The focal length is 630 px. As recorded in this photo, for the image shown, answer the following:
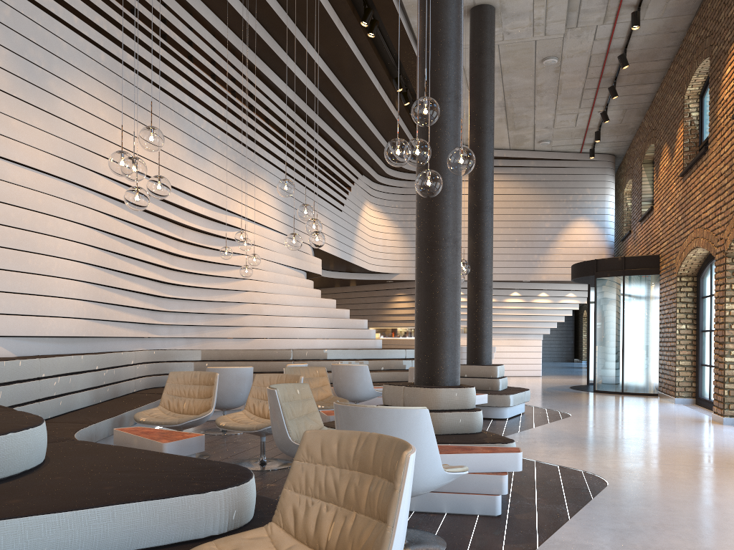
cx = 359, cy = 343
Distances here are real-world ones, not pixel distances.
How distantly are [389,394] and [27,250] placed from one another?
3293 millimetres

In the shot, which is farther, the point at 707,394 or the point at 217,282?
the point at 707,394

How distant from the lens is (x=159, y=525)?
2099mm

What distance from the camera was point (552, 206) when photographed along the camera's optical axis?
17.1 meters

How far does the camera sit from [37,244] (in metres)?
5.46

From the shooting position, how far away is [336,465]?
2.19m

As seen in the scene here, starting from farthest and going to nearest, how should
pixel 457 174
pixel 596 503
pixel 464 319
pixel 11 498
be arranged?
pixel 464 319 → pixel 596 503 → pixel 457 174 → pixel 11 498

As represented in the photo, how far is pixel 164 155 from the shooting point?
7.33m

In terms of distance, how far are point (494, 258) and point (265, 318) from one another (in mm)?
9126

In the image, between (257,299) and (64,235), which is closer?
(64,235)

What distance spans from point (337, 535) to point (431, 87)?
4042mm

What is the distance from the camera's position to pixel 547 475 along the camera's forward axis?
16.7 feet

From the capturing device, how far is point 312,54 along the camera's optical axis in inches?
397

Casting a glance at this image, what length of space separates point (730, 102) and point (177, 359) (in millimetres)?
8174

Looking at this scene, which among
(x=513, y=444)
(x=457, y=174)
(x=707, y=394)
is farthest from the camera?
(x=707, y=394)

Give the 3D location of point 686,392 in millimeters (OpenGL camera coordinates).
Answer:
(5640, -843, -10912)

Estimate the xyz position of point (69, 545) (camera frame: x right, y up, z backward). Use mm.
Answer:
(-893, -623, -1948)

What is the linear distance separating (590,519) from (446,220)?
2.48m

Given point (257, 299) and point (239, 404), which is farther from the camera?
point (257, 299)

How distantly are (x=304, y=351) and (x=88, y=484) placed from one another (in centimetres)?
786

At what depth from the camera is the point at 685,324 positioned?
10911mm

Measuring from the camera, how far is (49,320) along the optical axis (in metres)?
5.62

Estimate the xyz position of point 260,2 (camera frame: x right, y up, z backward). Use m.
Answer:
(-1.33, 4.58, -8.48)
